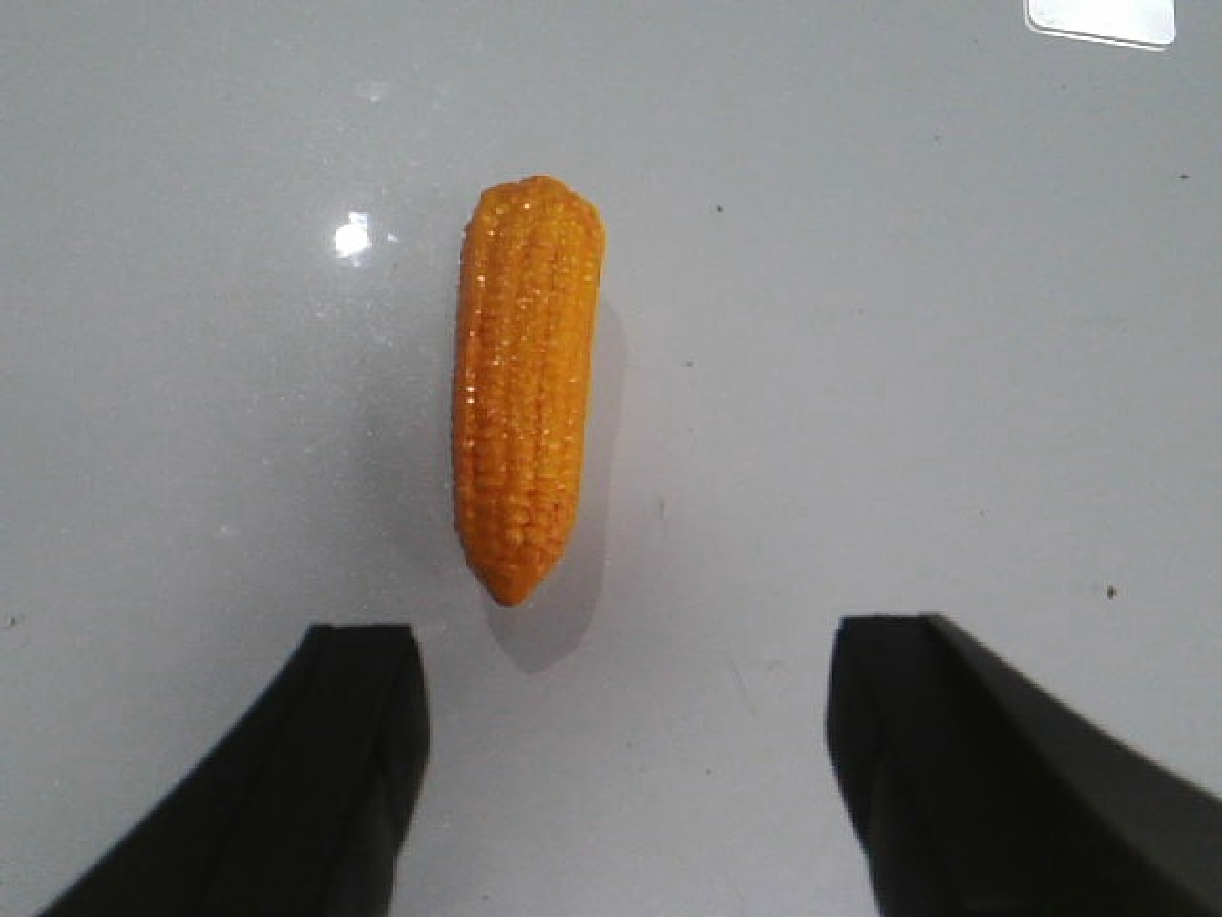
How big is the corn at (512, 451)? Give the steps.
Actual size ≈ 13.6 cm
Edges: (497, 601), (541, 176)
Apparent size = √((541 - 497)² + (601 - 176)²) = 427 px
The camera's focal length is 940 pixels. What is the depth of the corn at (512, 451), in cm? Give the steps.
Depth = focal length × actual size / apparent size = 940 × 13.6 / 427 = 29.9 cm
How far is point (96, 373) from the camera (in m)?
0.313
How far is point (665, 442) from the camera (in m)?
0.322
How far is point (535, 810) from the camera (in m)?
0.279
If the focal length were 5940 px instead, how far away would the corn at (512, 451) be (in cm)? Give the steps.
Depth = focal length × actual size / apparent size = 5940 × 13.6 / 427 = 189.2 cm
